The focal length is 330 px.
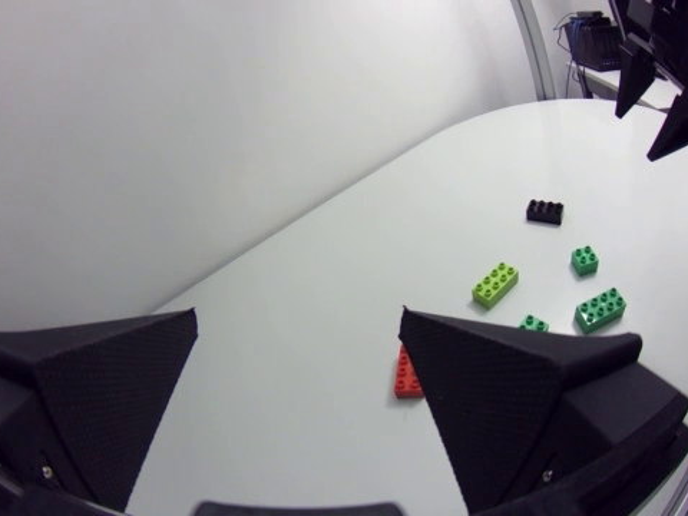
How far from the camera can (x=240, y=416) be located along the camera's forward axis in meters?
0.38

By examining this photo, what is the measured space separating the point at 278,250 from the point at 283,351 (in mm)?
299

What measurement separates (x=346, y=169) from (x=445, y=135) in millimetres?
329

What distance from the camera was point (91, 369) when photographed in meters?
0.05

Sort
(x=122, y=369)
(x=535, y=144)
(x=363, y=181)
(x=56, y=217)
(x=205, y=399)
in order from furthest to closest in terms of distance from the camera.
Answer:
(x=363, y=181) → (x=535, y=144) → (x=56, y=217) → (x=205, y=399) → (x=122, y=369)

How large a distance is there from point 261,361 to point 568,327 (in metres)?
0.41

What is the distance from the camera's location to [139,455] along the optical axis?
0.07 m

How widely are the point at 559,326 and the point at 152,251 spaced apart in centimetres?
76.1

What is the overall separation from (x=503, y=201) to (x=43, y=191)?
91.9cm

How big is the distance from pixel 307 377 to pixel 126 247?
50.7cm

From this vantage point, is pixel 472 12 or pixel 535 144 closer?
pixel 535 144

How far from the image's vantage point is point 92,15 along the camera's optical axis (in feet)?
1.19

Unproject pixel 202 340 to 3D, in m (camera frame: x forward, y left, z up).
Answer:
(0.536, 0.250, -0.153)

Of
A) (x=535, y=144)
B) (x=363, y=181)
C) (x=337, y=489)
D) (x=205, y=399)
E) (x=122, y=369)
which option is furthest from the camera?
(x=363, y=181)

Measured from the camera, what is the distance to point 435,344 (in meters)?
0.10

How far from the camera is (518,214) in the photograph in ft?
1.62

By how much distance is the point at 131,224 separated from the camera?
591 millimetres

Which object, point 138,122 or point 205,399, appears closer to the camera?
point 205,399

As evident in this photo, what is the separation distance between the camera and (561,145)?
60.0 centimetres

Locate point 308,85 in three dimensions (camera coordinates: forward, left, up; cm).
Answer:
(68.2, 7.2, 40.2)

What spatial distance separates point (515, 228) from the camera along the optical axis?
0.47 metres

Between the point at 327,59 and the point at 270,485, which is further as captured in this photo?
the point at 327,59

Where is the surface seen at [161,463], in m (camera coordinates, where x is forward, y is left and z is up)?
(0.334, 0.238, -0.296)
